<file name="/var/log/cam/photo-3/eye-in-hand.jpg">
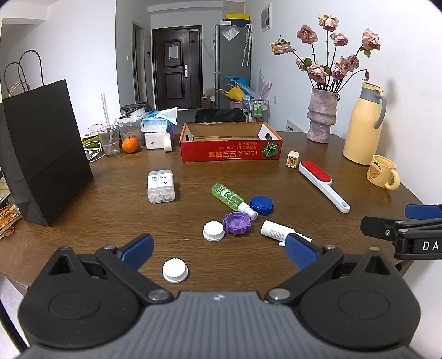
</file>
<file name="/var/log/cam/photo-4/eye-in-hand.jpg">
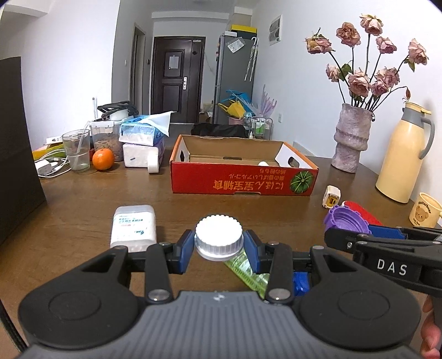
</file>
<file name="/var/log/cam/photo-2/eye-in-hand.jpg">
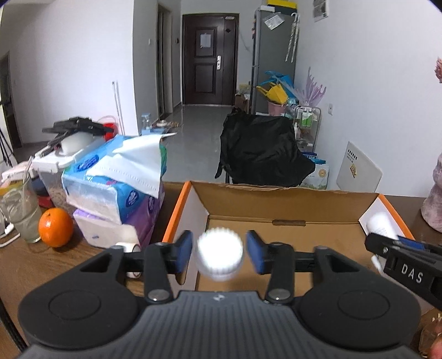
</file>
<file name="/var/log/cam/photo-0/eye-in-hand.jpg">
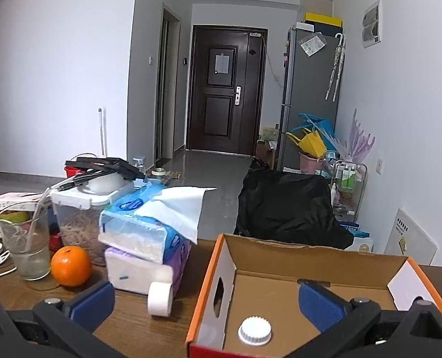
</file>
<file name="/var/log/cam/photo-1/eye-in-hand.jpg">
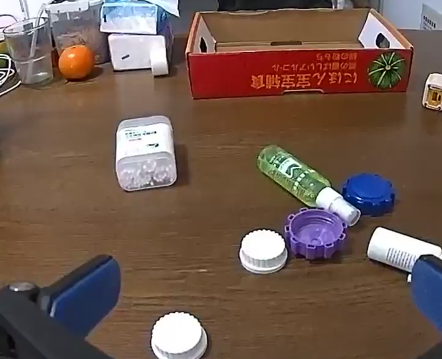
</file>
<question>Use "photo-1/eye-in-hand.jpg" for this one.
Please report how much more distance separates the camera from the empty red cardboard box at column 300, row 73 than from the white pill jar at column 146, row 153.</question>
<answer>I'd say 155 millimeters.</answer>
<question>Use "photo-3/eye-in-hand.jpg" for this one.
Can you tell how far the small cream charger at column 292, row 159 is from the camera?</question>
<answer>621 millimeters.</answer>
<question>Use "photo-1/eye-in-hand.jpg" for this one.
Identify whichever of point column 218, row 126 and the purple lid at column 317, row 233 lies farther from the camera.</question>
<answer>Point column 218, row 126, by depth.</answer>
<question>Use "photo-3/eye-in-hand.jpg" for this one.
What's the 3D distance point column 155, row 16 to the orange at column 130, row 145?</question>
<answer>4770 millimeters or so.</answer>
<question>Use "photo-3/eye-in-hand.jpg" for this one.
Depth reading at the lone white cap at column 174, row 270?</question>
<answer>The lone white cap at column 174, row 270 sits about 302 millimeters away.</answer>
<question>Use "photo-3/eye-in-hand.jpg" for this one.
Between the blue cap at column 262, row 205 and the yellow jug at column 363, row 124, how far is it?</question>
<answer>They're about 539 millimeters apart.</answer>
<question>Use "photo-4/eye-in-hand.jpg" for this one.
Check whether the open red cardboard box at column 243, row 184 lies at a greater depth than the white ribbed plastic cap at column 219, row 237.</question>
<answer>yes</answer>
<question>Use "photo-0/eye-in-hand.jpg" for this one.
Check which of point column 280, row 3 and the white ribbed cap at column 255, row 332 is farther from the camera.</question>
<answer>Point column 280, row 3, I'd say.</answer>
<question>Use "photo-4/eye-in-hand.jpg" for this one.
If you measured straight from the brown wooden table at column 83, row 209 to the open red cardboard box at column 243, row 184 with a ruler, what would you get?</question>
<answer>Just about 336 millimeters.</answer>
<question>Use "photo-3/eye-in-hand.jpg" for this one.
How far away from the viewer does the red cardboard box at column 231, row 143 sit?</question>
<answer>About 636 millimeters.</answer>
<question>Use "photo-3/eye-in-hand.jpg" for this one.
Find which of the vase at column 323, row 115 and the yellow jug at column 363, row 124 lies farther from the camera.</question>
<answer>Looks like the vase.</answer>
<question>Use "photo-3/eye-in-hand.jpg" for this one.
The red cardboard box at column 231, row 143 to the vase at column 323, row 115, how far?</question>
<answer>roughly 461 millimeters</answer>
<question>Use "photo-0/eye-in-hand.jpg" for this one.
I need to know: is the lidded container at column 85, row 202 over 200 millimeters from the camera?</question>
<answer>yes</answer>
